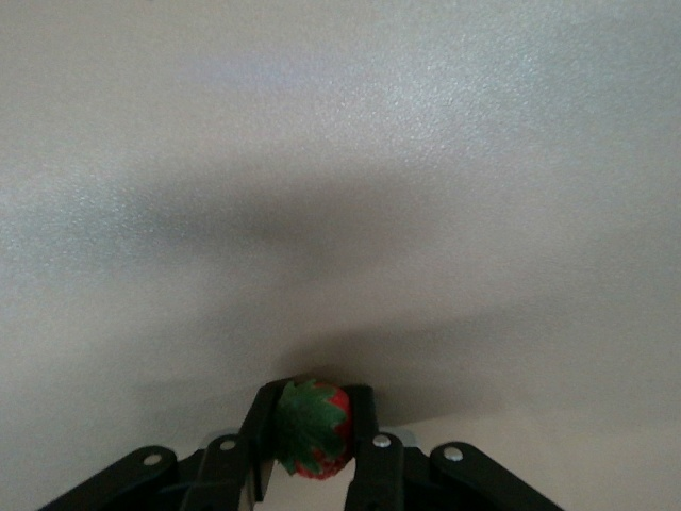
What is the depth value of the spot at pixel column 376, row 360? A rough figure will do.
15 cm
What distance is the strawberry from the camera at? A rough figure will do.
13 cm
